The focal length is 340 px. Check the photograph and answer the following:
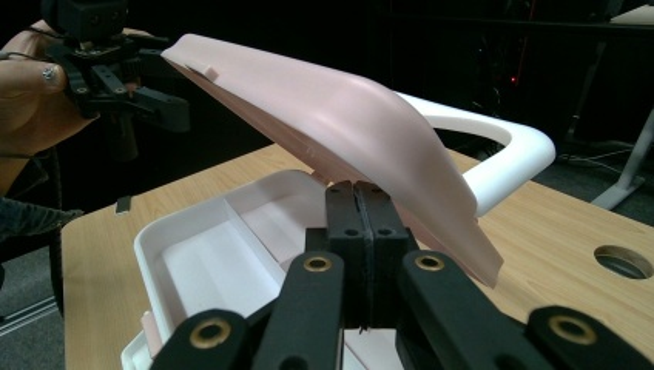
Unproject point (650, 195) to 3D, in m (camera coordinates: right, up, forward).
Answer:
(1.392, -0.044, 1.434)

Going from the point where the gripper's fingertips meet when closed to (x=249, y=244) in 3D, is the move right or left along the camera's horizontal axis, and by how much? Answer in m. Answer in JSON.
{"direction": "left", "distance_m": 0.072}

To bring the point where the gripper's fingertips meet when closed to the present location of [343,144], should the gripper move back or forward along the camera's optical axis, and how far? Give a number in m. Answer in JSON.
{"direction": "back", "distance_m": 0.024}

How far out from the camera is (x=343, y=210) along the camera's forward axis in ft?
0.299

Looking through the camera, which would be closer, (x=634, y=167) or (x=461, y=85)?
(x=634, y=167)

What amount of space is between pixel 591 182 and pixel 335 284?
192.3 centimetres

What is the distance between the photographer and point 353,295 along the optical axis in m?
0.080

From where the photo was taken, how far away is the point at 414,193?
0.095m

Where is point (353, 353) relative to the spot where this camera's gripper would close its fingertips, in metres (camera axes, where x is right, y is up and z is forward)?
(0.007, -0.092, 0.082)

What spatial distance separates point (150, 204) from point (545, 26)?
116.4 cm

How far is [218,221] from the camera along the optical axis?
303mm

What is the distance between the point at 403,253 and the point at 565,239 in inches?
16.36

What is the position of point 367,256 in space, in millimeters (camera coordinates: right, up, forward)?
(10, -17, 78)

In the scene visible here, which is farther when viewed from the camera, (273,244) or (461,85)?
(461,85)

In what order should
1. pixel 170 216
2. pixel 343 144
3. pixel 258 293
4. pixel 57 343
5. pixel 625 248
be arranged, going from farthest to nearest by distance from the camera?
pixel 57 343
pixel 625 248
pixel 170 216
pixel 258 293
pixel 343 144

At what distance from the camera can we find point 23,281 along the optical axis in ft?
4.700

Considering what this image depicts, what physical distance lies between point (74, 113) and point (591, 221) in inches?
22.73

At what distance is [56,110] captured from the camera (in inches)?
11.05

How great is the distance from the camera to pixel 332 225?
0.082m

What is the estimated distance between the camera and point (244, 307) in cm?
22.8

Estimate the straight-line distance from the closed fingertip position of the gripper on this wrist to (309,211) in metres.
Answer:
0.199

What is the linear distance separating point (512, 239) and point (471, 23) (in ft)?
3.411

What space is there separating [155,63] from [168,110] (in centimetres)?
8.8

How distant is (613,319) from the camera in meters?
0.306

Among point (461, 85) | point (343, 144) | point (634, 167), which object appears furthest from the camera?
point (461, 85)

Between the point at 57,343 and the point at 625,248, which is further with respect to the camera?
the point at 57,343

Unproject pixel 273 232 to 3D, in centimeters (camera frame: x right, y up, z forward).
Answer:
(-4.6, -4.1, 29.1)
